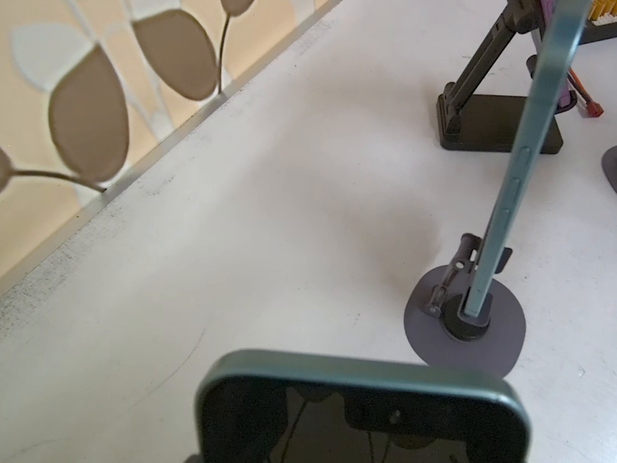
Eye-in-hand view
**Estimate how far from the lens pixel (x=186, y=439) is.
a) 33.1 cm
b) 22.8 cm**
b

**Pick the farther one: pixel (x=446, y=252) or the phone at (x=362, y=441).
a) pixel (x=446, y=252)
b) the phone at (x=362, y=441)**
a

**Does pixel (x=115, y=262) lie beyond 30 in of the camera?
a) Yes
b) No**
b

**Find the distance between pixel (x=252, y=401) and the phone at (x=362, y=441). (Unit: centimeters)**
2.4 cm

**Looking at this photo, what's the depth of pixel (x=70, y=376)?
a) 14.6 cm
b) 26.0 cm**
b

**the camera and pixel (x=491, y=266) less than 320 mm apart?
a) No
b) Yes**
b

